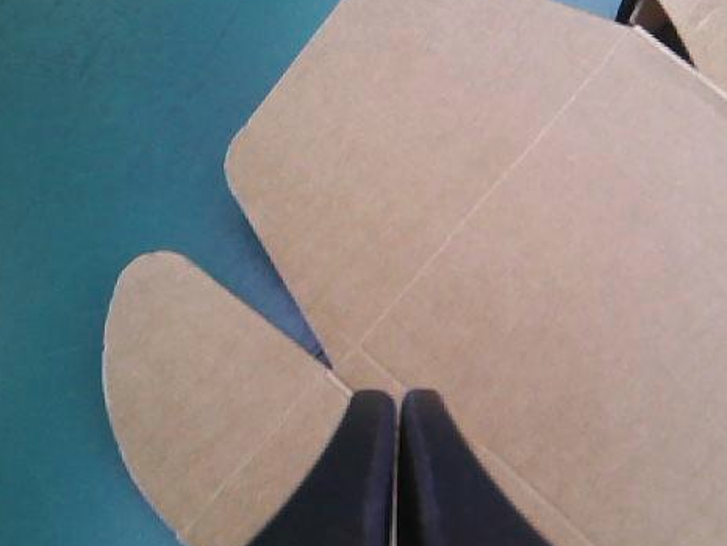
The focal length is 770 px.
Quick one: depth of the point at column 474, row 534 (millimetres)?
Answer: Somewhere near 80 mm.
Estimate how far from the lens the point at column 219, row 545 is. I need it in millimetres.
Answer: That's 331 mm.
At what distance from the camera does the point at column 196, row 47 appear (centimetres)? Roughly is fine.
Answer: I'd say 38 cm.
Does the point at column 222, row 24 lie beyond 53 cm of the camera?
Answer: no
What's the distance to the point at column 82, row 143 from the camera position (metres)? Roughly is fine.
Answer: The depth is 0.37 m.
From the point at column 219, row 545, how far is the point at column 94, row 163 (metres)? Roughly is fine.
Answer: Around 0.18 m, point to point.
